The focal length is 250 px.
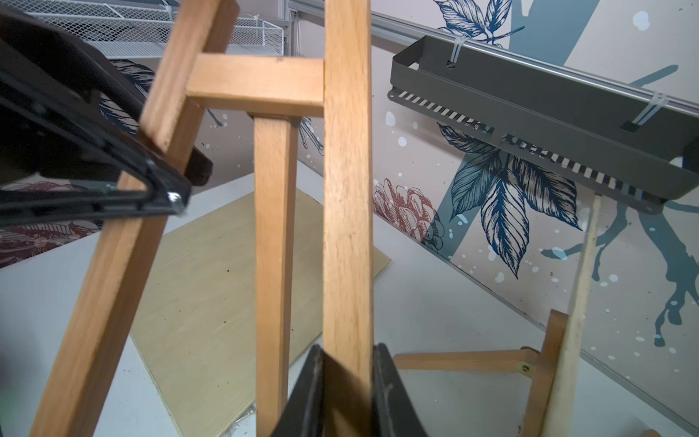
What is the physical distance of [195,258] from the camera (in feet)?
1.677

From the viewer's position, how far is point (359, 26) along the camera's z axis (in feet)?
0.319

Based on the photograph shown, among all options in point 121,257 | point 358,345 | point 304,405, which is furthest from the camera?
point 121,257

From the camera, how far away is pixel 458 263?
2.172ft

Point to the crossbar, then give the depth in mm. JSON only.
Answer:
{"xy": [257, 87], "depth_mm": 106}

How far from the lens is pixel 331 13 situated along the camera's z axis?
0.099 m

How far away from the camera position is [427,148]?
1.968ft

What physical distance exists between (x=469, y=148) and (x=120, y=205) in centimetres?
58.4

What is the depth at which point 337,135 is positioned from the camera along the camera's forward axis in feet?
0.313

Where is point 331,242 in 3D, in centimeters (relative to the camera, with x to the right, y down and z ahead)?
(-0.7, 0.8, 9.2)

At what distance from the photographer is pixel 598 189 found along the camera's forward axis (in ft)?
1.028

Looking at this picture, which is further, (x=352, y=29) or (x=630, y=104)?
(x=630, y=104)

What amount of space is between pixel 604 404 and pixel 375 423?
0.640 metres

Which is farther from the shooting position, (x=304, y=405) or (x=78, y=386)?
(x=78, y=386)

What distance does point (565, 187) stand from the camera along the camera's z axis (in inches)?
18.27

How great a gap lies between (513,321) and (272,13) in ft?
2.979

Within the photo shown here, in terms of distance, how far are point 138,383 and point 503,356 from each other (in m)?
0.497

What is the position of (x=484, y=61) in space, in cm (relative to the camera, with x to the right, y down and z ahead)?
(23.0, -24.9, 41.7)
